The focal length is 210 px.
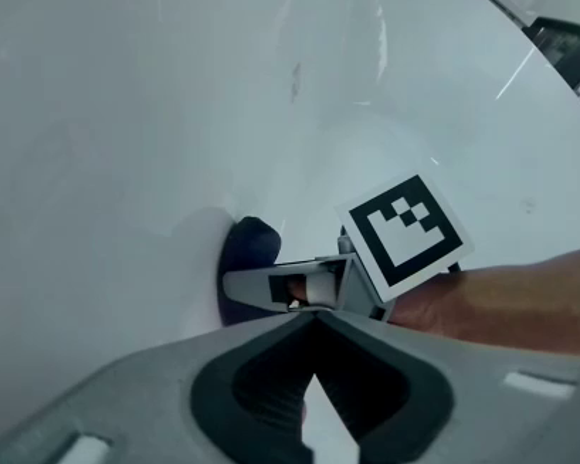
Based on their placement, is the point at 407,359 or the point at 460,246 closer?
the point at 407,359

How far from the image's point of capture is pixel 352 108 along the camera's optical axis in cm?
58.2

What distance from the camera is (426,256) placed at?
0.106m

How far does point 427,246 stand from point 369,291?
4.3 cm

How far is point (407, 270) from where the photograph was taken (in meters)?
0.109

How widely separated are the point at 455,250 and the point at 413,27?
843mm

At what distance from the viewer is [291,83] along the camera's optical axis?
27.7cm

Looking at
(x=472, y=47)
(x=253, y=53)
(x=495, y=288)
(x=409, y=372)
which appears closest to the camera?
(x=409, y=372)

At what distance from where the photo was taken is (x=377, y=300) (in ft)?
0.377

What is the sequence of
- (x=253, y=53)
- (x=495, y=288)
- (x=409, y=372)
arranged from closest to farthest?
(x=409, y=372)
(x=495, y=288)
(x=253, y=53)

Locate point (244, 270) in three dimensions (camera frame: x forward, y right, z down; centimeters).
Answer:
(18.4, -3.9, 3.3)

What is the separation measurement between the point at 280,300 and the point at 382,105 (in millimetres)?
701

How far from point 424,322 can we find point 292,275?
9.6cm

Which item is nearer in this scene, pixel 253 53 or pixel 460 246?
pixel 460 246

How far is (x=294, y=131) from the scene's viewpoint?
361 mm

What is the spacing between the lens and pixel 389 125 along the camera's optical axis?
587mm

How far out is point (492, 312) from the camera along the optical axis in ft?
0.312

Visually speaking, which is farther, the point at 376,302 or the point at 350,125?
the point at 350,125

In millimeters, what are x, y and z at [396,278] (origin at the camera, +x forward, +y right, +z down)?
(110, 59, 27)

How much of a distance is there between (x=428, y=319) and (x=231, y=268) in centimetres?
17.0

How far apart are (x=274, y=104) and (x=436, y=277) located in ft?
0.887

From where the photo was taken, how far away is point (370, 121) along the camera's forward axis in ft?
1.936

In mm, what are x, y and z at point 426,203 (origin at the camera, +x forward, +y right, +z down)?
(111, 81, -16)
